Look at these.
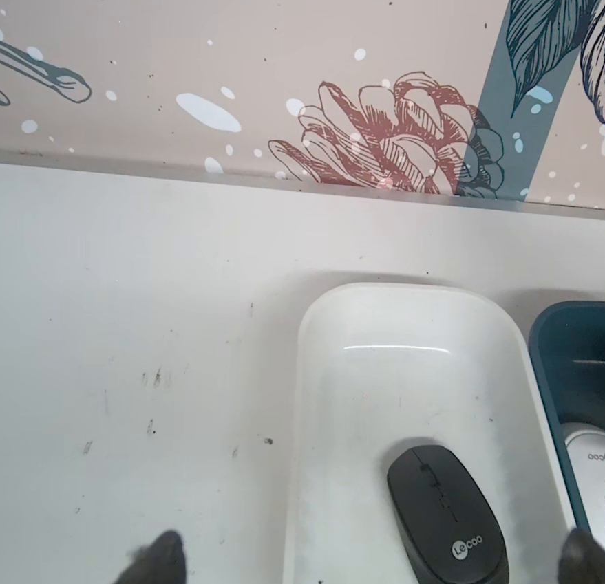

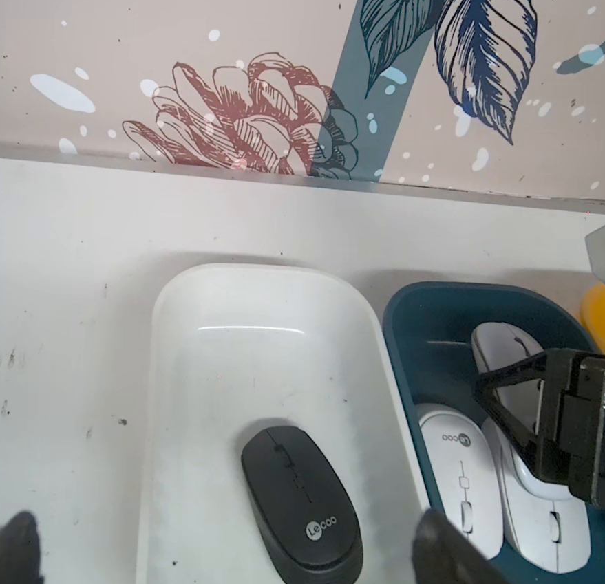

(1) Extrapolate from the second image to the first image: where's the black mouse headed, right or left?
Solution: Right.
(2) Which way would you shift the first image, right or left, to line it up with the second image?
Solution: Left.
